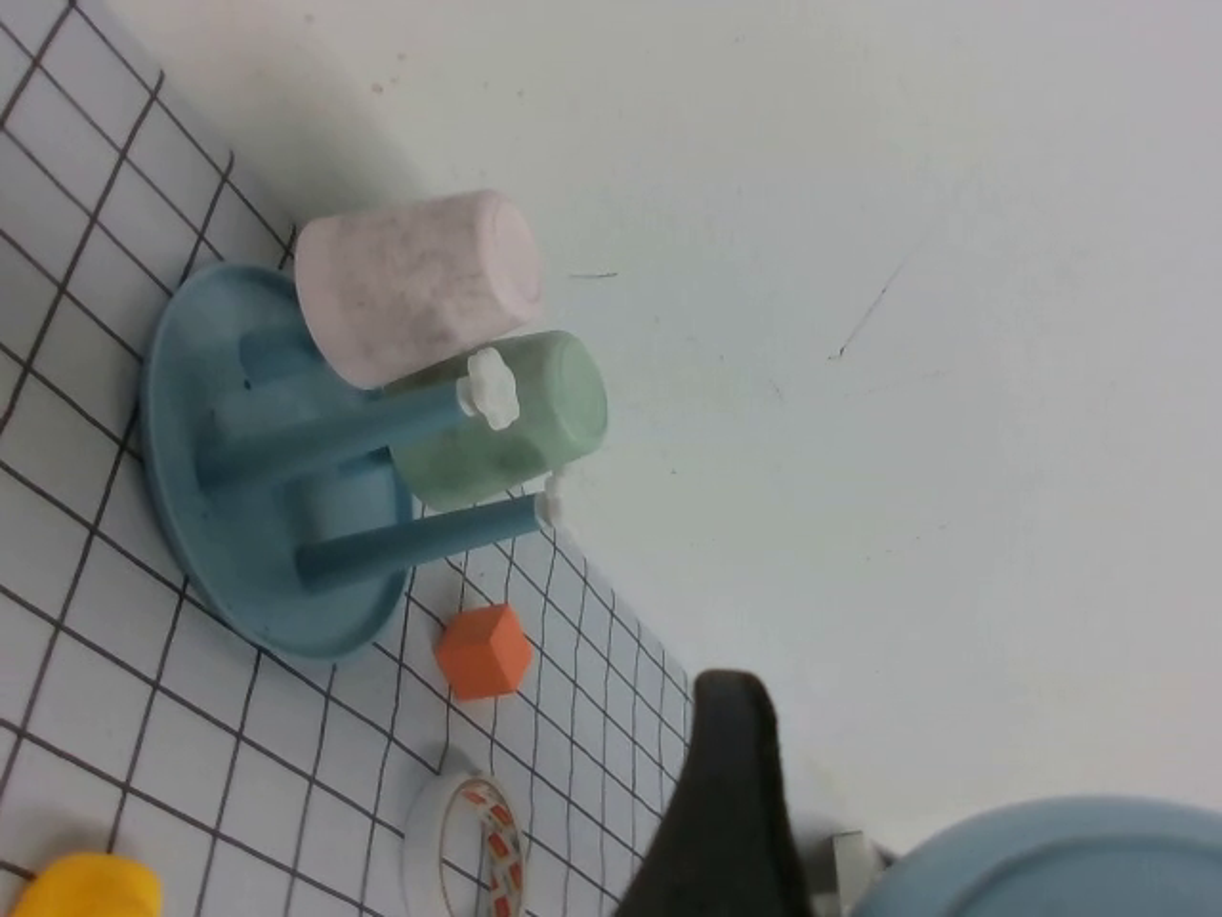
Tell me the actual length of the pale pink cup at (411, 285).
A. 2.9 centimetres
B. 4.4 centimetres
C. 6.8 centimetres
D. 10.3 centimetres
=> D. 10.3 centimetres
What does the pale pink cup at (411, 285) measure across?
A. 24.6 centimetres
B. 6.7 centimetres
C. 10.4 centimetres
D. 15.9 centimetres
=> B. 6.7 centimetres
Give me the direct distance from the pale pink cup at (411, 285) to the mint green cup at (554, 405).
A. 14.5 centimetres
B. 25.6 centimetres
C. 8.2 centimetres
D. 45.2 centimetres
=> C. 8.2 centimetres
